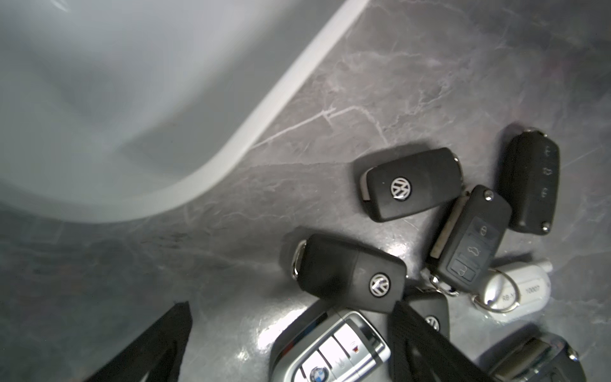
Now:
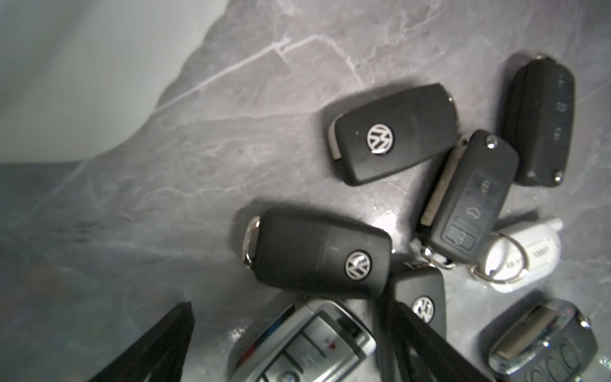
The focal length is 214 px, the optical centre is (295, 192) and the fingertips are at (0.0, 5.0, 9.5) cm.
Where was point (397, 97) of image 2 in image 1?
[414, 157]
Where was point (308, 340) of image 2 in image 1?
[337, 342]
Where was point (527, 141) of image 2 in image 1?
[519, 197]
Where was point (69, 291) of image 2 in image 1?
[161, 284]
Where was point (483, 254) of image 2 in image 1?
[483, 286]
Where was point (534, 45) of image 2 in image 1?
[526, 119]
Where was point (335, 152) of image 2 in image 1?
[365, 195]
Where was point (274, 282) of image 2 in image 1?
[314, 292]
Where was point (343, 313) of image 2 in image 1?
[365, 322]
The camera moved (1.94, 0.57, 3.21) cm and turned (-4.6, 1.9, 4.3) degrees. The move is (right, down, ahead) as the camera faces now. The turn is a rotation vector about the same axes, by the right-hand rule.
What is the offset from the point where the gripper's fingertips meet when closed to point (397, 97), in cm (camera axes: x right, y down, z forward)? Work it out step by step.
In image 1: (414, 157)
Lens distortion: small
Without the rotation = (414, 157) rotated by (4.6, -1.9, -4.3) degrees = (403, 131)
Shift in y = 131 - 97 = 34 px
Pixels from centre = 131 - 192 = -61 px
Depth = (focal length × move down - pixels from centre × move ahead) / shift = (214 × 0.57 - (-61) × 3.21) / 34 = (121.98 - (-195.81)) / 34 = 317.79 / 34 = 9.3 cm
Right of the camera ≈ 4.5 cm
Down from the camera ≈ -3.9 cm
Offset = (right, down, depth) - fingertips = (4.5, -3.9, 9.3) - (0.0, 5.0, 9.5) = (4.5, -8.9, -0.2) cm
Would the fingertips close on that exact spot? no
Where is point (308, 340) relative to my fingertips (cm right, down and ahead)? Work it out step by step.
In image 1: (337, 342)
Lens distortion: small
Without the rotation = (337, 342) rotated by (4.6, -1.9, -4.3) degrees = (338, 314)
Shift in x = 338 - 308 = 30 px
Pixels from centre = 338 - 295 = 43 px
Depth = (focal length × move right - pixels from centre × move ahead) / shift = (214 × 1.94 - 43 × 3.21) / 30 = (415.16 - 138.03) / 30 = 277.13 / 30 = 9.2 cm
Right of the camera ≈ 0.6 cm
Down from the camera ≈ 6.0 cm
Offset = (right, down, depth) - fingertips = (0.6, 6.0, 9.2) - (0.0, 5.0, 9.5) = (0.6, 1.0, -0.3) cm
Would the fingertips close on that exact spot? yes
